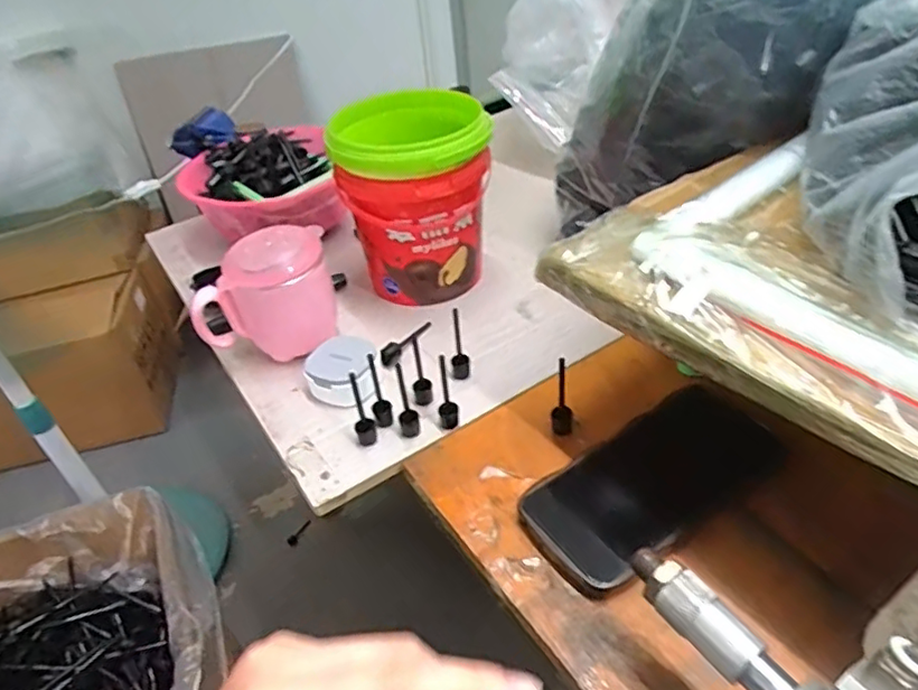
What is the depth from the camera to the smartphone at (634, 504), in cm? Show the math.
Edges: (549, 560), (740, 411)
Real size across the view ≈ 15.0 cm
Apparent size = √((740 - 549)² + (560 - 411)²) = 242 px
Focal length ≈ 640 px
Depth = focal length · real size / apparent size = 640 · 15.0 / 242 = 39.7 cm
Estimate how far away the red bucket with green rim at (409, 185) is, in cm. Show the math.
Edges: (412, 89), (410, 306)
Real size across the view ≈ 19.5 cm
Apparent size = √((412 - 410)² + (306 - 89)²) = 217 px
Depth = focal length · real size / apparent size = 640 · 19.5 / 217 = 57.5 cm
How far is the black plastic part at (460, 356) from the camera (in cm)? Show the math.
Edges: (457, 308), (460, 380)
Real size across the view ≈ 5.5 cm
Apparent size = √((460 - 457)² + (380 - 308)²) = 72 px
Depth = focal length · real size / apparent size = 640 · 5.5 / 72 = 48.9 cm
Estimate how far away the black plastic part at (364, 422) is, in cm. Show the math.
Edges: (350, 372), (370, 445)
Real size across the view ≈ 5.3 cm
Apparent size = √((370 - 350)² + (445 - 372)²) = 76 px
Depth = focal length · real size / apparent size = 640 · 5.3 / 76 = 44.6 cm
